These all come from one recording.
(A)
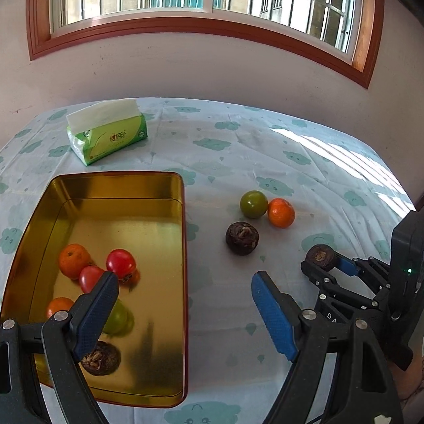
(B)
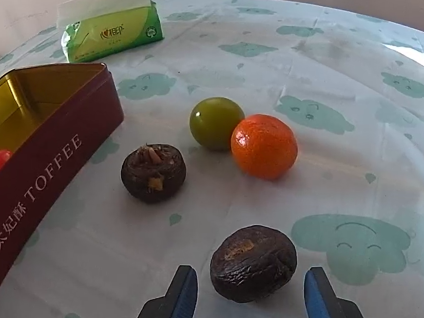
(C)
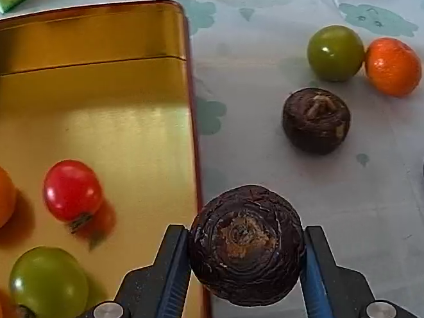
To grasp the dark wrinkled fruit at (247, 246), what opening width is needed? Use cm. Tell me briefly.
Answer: Roughly 3.4 centimetres.
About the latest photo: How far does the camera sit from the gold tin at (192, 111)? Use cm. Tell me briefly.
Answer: It's roughly 17.2 centimetres from the lens.
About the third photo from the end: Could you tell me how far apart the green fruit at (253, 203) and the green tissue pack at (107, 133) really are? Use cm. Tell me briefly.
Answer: 25.7 centimetres
